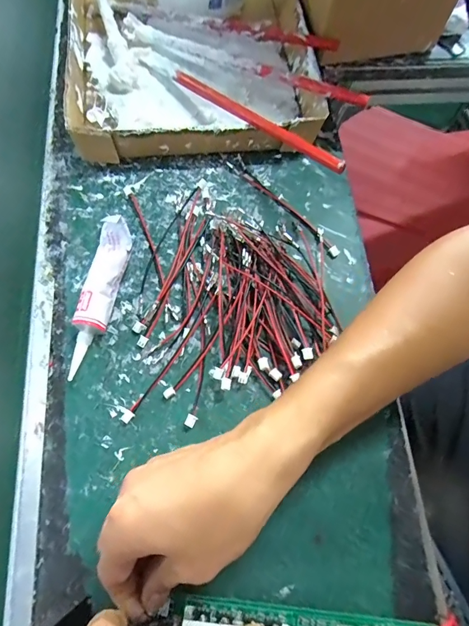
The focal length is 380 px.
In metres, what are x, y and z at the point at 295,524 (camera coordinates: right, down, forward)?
(0.042, 0.148, 0.268)

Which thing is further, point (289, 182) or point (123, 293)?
point (289, 182)

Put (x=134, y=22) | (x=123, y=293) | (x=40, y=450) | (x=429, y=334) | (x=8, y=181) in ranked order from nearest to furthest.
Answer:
1. (x=429, y=334)
2. (x=40, y=450)
3. (x=123, y=293)
4. (x=134, y=22)
5. (x=8, y=181)

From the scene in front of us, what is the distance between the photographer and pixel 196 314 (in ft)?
1.04

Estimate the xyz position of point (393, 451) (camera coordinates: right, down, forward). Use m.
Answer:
(0.121, 0.105, 0.292)

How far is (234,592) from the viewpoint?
0.25m

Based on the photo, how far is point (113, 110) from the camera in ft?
1.27

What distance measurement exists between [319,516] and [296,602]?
0.05 meters

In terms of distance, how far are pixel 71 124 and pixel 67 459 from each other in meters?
0.28

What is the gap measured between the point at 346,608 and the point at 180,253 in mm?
289

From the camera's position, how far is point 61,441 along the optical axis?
0.28 meters

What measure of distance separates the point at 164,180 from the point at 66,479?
0.869 ft

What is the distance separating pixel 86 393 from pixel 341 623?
234 mm

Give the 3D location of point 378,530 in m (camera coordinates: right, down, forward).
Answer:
(0.103, 0.155, 0.273)

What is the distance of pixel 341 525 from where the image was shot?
0.27 m

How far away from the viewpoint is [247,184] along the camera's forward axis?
366mm

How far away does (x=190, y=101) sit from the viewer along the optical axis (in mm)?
395

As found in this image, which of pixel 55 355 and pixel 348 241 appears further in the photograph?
pixel 348 241

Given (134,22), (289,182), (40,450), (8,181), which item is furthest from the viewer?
(8,181)

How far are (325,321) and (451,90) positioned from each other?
37.7cm

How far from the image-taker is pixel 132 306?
0.32 meters

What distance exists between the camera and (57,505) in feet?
0.88

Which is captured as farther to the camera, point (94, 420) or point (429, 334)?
point (94, 420)
